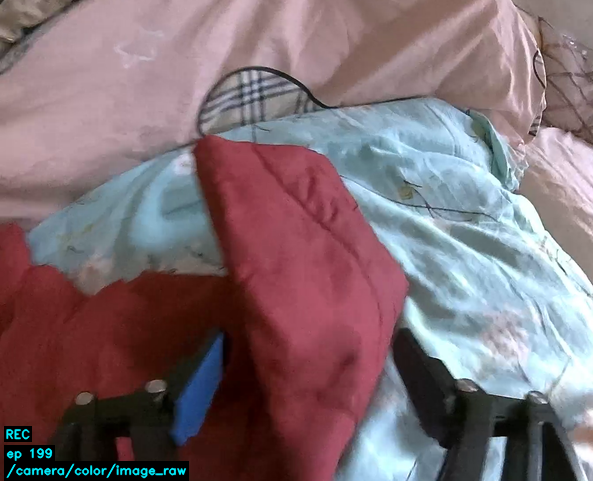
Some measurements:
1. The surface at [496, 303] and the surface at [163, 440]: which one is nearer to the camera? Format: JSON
{"answer": "surface at [163, 440]"}
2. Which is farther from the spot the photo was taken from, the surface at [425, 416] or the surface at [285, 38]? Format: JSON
{"answer": "surface at [285, 38]"}
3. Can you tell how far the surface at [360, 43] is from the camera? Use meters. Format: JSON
{"answer_m": 0.301}
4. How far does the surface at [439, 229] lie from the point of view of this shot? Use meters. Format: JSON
{"answer_m": 0.233}
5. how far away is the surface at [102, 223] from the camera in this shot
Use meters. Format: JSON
{"answer_m": 0.268}
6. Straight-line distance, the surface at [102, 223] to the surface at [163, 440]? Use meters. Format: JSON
{"answer_m": 0.304}
